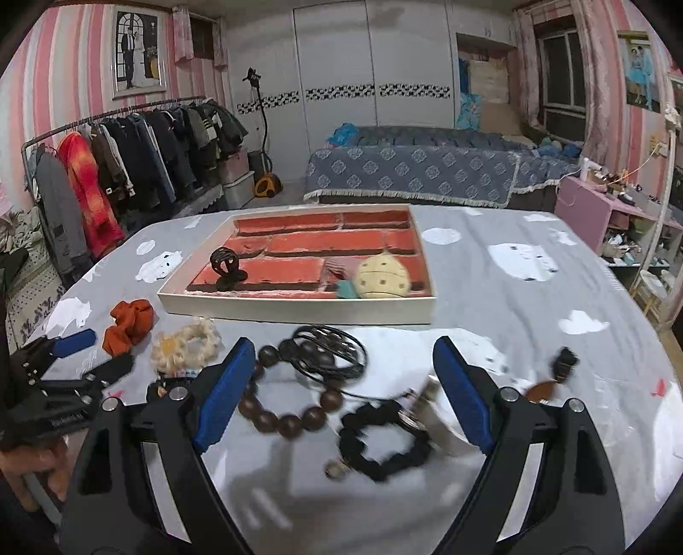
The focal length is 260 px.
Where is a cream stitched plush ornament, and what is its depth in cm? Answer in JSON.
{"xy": [383, 276], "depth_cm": 25.6}
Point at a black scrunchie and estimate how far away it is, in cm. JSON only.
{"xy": [354, 422], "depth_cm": 16.3}
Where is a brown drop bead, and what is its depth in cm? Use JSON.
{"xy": [314, 417], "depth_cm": 16.8}
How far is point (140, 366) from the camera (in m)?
0.221
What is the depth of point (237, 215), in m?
0.471
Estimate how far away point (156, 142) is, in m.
1.324
